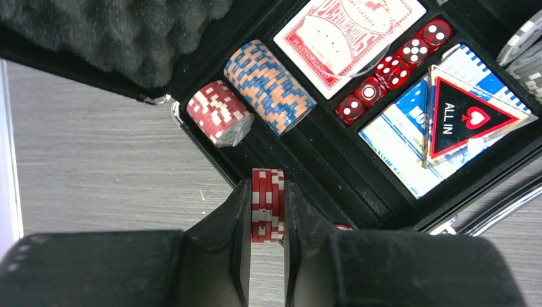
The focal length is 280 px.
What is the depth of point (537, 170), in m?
0.204
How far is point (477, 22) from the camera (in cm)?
19.1
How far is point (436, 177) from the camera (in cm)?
19.5
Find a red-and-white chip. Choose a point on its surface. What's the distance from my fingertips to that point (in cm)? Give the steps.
Where the fingertips would meet: pixel (265, 188), depth ≈ 14.9 cm
Red-and-white chip: pixel (220, 115), depth ≈ 20.9 cm
Forward = object depth - fingertip depth = 20.9 - 14.9 = 6.0 cm
Right of the fingertips ≈ -3.5 cm
Down from the fingertips ≈ -4.8 cm
Straight-line distance = √(forward² + right² + down²) = √(6.0² + (-3.5)² + (-4.8)²) = 8.4 cm
